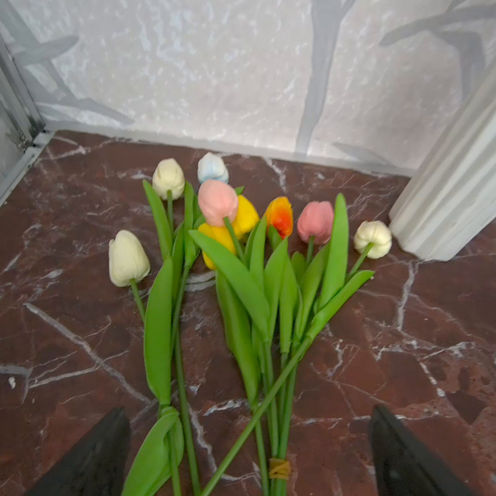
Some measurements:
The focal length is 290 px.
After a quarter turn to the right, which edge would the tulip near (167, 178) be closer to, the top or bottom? top
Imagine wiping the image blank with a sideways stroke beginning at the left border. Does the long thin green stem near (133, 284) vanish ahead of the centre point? yes
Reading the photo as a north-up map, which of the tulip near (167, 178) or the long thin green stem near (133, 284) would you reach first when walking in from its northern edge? the tulip
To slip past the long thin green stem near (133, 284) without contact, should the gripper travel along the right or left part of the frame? right
